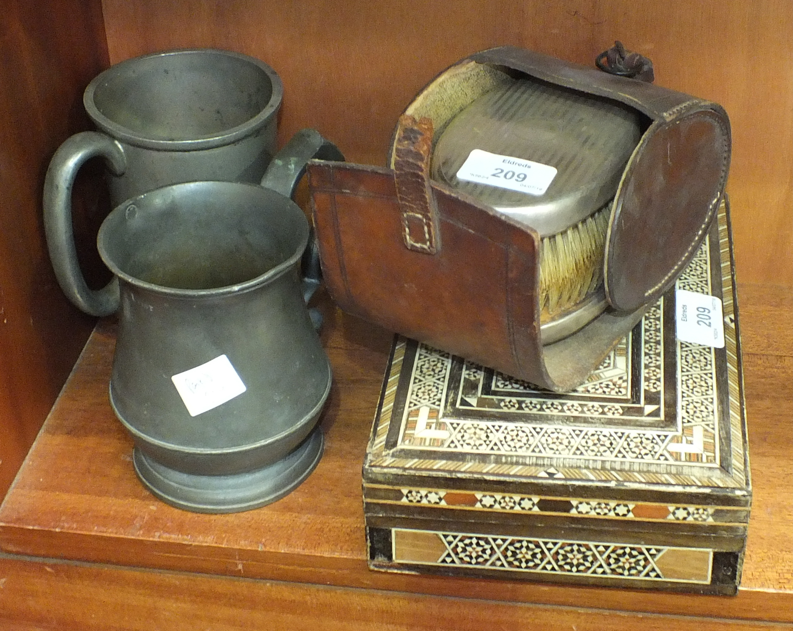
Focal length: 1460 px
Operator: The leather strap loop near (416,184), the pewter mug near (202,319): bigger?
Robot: The pewter mug.
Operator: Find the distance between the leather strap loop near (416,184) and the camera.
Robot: 53.0 cm.
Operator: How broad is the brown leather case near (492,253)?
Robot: 13.4 cm.
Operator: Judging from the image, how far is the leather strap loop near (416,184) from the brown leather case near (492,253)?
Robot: 3.7 cm.
